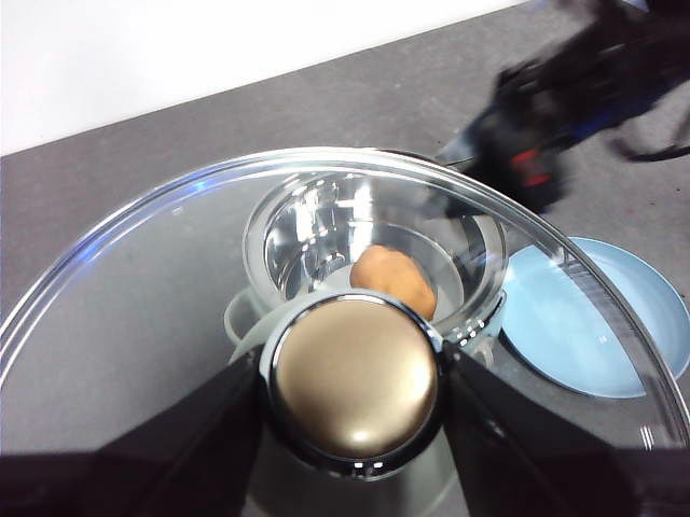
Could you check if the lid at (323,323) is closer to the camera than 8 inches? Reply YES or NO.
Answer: YES
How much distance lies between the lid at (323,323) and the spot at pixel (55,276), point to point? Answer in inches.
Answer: About 4.0 inches
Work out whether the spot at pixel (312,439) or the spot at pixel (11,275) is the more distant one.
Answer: The spot at pixel (11,275)
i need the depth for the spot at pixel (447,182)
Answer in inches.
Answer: About 7.9 inches
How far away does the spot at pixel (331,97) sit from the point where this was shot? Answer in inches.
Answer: About 31.9 inches
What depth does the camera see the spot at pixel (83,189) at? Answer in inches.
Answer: About 27.2 inches
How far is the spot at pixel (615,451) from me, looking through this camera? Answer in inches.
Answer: About 2.4 inches
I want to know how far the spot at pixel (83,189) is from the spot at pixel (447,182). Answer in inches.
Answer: About 25.5 inches
